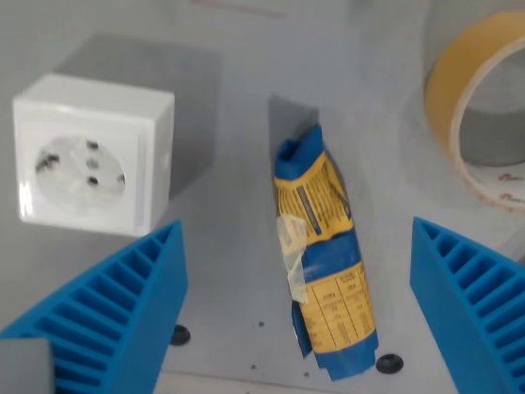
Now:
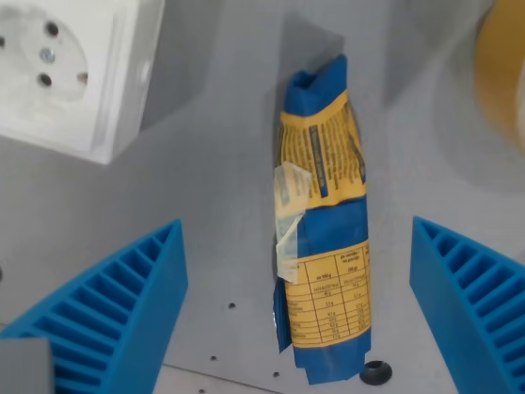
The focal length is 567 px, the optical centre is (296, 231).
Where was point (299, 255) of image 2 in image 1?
[306, 282]
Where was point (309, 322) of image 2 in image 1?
[323, 332]
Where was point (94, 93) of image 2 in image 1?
[131, 189]
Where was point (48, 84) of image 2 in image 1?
[96, 183]
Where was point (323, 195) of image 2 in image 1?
[318, 233]
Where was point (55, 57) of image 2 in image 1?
[98, 163]
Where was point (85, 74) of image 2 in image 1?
[122, 176]
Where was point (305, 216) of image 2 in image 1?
[306, 251]
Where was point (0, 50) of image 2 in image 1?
[57, 164]
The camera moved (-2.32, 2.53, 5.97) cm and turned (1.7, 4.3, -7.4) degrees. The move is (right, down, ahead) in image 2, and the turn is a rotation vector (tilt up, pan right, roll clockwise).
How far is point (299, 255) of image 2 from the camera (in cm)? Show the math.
Same point in image 1: (306, 282)
Lens distortion: small
Corrected for the turn = (306, 282) rotated by (-1.7, -4.3, 7.4) degrees = (256, 297)
Shift in x = 256 - 299 = -43 px
Pixels from centre = 256 - 296 = -40 px
Depth = (focal length * move right - pixels from centre * move ahead) / shift = (567 * (-2.32) - (-40) * 5.97) / (-43) = (-1315.44 - (-238.8)) / (-43) = -1076.64 / (-43) = 25.0 cm
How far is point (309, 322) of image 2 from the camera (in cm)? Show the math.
Same point in image 1: (323, 332)
Lens distortion: small
Corrected for the turn = (323, 332) rotated by (-1.7, -4.3, 7.4) degrees = (266, 349)
Shift in x = 266 - 309 = -43 px
Pixels from centre = 266 - 296 = -30 px
Depth = (focal length * move right - pixels from centre * move ahead) / shift = (567 * (-2.32) - (-30) * 5.97) / (-43) = (-1315.44 - (-179.1)) / (-43) = -1136.34 / (-43) = 26.4 cm
